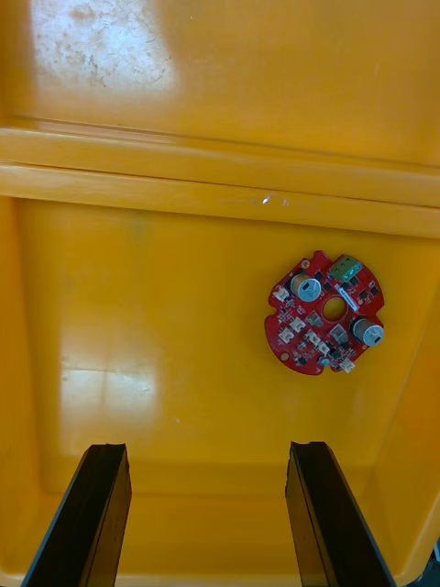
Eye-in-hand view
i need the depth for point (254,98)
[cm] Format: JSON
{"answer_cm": 21.4}
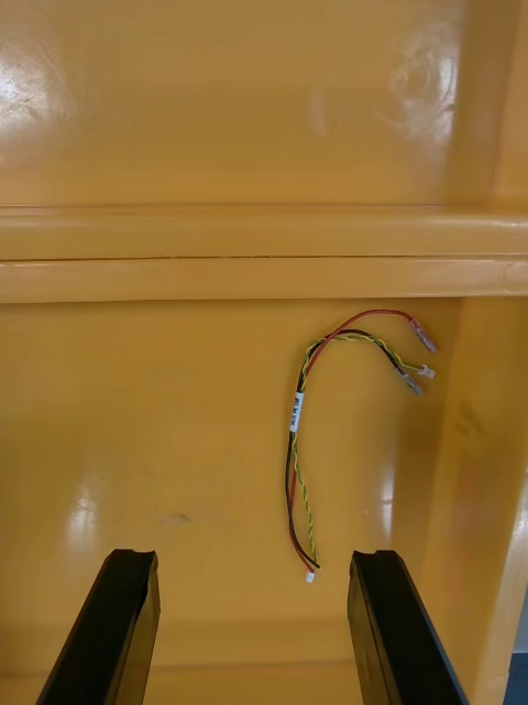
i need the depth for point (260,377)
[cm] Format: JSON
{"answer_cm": 23.9}
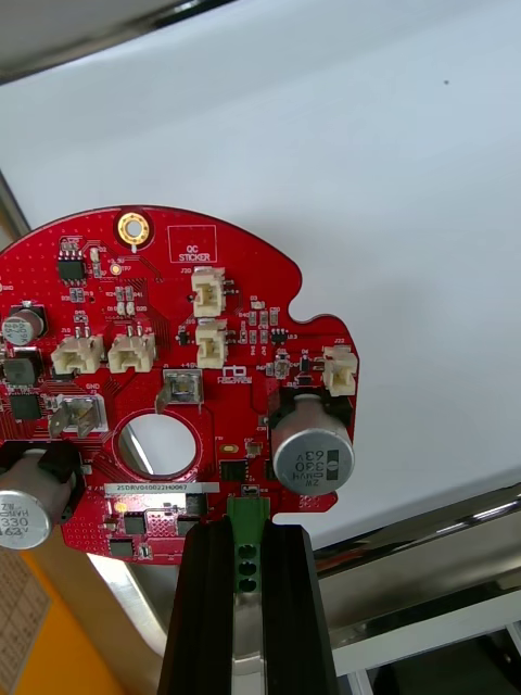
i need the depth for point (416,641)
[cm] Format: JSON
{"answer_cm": 22.4}
